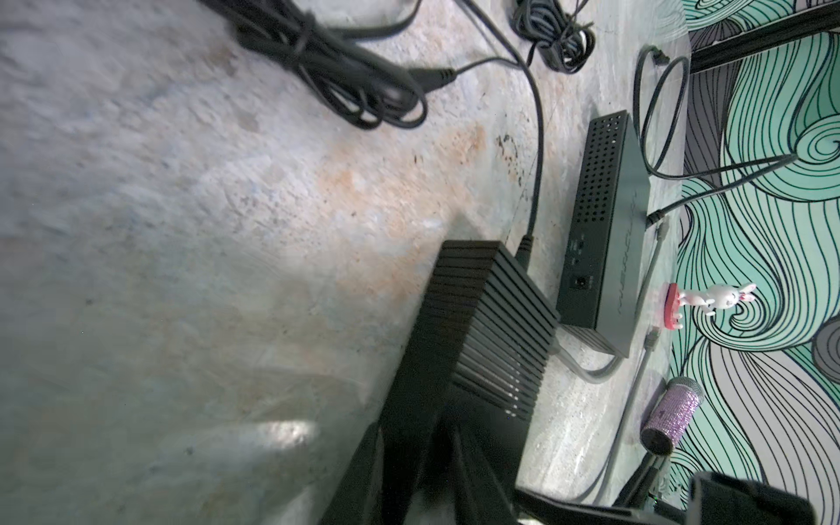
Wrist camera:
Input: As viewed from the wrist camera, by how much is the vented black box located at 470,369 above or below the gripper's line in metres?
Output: 0.017 metres up
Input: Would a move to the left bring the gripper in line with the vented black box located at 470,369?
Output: No
